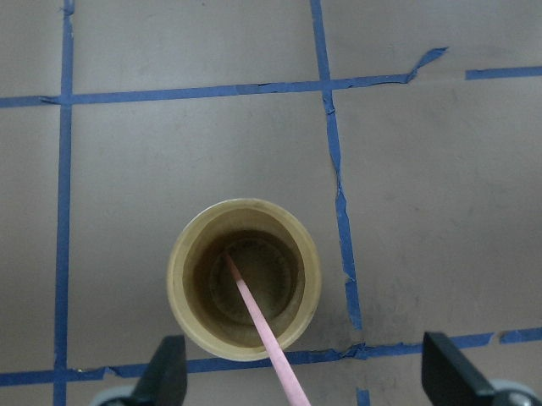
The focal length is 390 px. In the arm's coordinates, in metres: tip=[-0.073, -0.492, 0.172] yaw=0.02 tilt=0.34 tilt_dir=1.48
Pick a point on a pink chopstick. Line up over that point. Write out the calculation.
Pink chopstick: at (254, 313)
Where the gripper would land: (293, 337)
Gap right in the image ≈ -0.021 m
Gap up in the image ≈ 0.011 m
Image right, in the arm's axes = (cos(yaw), sin(yaw)) = (cos(0.02), sin(0.02)) = (1.000, 0.020)
Image up, in the arm's axes = (-sin(yaw), cos(yaw)) = (-0.020, 1.000)
Move = gap right × image right + gap up × image up = -0.021 × (1.000, 0.020) + 0.011 × (-0.020, 1.000) = (-0.021, 0.011) m
New position = tip + move = (-0.073, -0.492) + (-0.021, 0.011) = (-0.094, -0.481) m
Length of the move = √((-0.021)² + 0.011²) = 0.024 m
Lined up before moving (within 0.02 m)? 0.024 ≥ 0.02, so no
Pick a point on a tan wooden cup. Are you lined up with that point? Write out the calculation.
Tan wooden cup: at (183, 287)
Where the gripper would land: (293, 337)
Gap right in the image ≈ -0.058 m
Gap up in the image ≈ 0.026 m
Image right, in the arm's axes = (cos(yaw), sin(yaw)) = (cos(0.02), sin(0.02)) = (1.000, 0.020)
Image up, in the arm's axes = (-sin(yaw), cos(yaw)) = (-0.020, 1.000)
Move = gap right × image right + gap up × image up = -0.058 × (1.000, 0.020) + 0.026 × (-0.020, 1.000) = (-0.059, 0.025) m
New position = tip + move = (-0.073, -0.492) + (-0.059, 0.025) = (-0.132, -0.467) m
Length of the move = √((-0.059)² + 0.025²) = 0.064 m
Lined up (within 0.02 m)? 0.064 ≥ 0.02, so no
